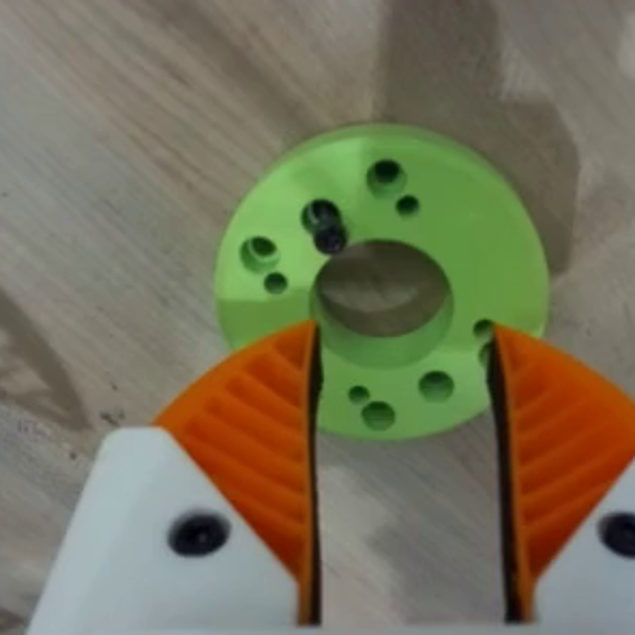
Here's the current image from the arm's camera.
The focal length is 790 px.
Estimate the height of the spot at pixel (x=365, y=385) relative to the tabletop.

about 1.9 centimetres

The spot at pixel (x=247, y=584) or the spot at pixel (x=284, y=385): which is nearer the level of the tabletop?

the spot at pixel (x=284, y=385)

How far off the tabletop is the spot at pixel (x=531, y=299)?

about 1.9 centimetres

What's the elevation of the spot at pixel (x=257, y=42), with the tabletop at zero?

about 0.0 centimetres

